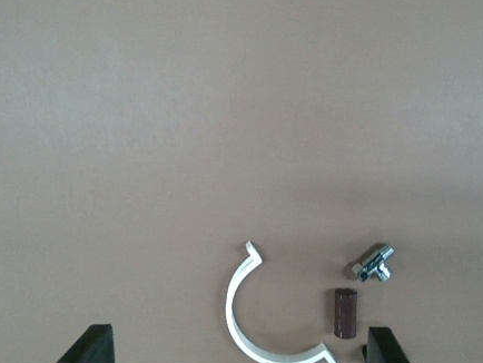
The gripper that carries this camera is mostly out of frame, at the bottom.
> Which direction along each gripper axis, and how far, to get the fingertips on the white curved clip near (319, 352) (m)? Round it.
right 0.08 m, down 0.19 m, forward 0.40 m
